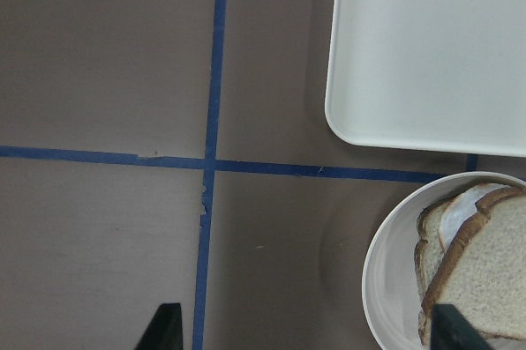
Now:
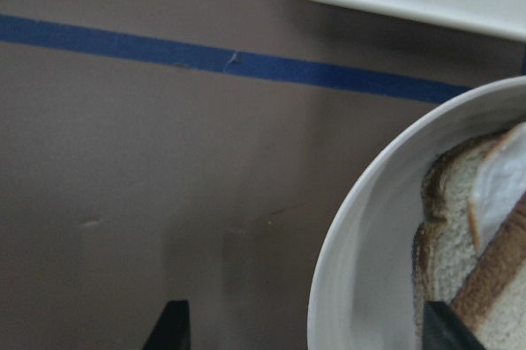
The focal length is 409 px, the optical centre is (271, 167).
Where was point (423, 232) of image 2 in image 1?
[418, 247]
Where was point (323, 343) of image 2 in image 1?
[370, 302]
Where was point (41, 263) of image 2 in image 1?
[238, 265]
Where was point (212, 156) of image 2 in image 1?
[312, 214]
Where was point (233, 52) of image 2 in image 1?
[320, 167]
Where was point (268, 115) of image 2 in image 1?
[338, 194]
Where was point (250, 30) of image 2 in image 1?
[327, 157]
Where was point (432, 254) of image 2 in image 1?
[421, 258]
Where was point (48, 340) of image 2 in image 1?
[241, 302]
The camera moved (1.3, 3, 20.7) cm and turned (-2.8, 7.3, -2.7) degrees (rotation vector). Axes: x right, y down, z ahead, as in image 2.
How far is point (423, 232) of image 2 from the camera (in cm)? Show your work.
In image 1: (418, 247)
Lens distortion: small
With the camera's turn undone = (418, 247) rotated by (2.8, -7.3, 2.7) degrees = (357, 229)
Disparity in x = 357 - 423 = -66 px
Pixels from centre = 357 - 271 = 86 px
Depth = (focal length * move right - pixels from centre * move ahead) / disparity = (409 * 1.3 - 86 * 20.7) / (-66) = (531.7 - 1780.2) / (-66) = -1248.5 / (-66) = 18.9 cm
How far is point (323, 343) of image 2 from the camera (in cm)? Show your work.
In image 1: (370, 302)
Lens distortion: small
With the camera's turn undone = (370, 302) rotated by (2.8, -7.3, 2.7) degrees = (309, 281)
Disparity in y = 281 - 343 = -62 px
Pixels from centre = 281 - 167 = 114 px
Depth = (focal length * move down - pixels from centre * move ahead) / disparity = (409 * 3 - 114 * 20.7) / (-62) = (1227 - 2359.8) / (-62) = -1132.8 / (-62) = 18.3 cm
